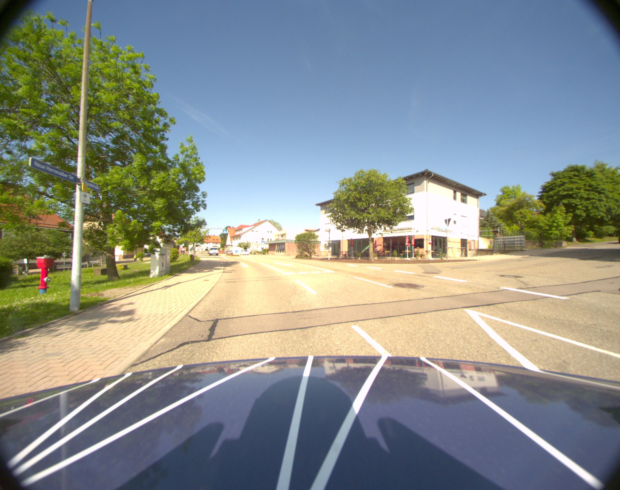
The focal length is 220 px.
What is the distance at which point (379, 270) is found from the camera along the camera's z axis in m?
15.1

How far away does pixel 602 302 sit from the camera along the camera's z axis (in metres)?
6.38

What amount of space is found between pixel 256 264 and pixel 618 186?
47.8 meters

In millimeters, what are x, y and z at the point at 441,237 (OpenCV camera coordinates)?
(14402, -1113, 24037)

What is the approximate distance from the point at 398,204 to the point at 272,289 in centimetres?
1346

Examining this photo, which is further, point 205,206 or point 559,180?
point 559,180

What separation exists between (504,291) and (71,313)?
12.7 meters

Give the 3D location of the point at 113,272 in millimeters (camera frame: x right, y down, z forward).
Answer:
(-10732, 1347, 11827)

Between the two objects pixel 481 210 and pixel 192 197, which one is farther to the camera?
pixel 481 210

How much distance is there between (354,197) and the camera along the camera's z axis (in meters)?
18.0

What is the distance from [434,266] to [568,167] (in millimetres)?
34750

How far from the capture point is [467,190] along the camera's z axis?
27307 millimetres

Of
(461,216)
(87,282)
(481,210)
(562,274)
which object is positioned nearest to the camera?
(562,274)

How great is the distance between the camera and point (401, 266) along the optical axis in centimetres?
1732

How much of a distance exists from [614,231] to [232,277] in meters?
61.7

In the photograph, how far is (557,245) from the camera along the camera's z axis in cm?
2638

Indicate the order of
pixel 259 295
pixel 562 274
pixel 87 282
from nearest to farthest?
pixel 259 295, pixel 562 274, pixel 87 282

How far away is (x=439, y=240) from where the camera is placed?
78.9ft

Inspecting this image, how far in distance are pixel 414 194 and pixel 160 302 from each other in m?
24.1

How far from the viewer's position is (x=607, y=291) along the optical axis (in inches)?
305

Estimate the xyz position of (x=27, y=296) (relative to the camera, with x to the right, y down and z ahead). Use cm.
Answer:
(-1024, 178, 786)

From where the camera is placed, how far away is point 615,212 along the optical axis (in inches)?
1100

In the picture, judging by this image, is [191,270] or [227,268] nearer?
[191,270]
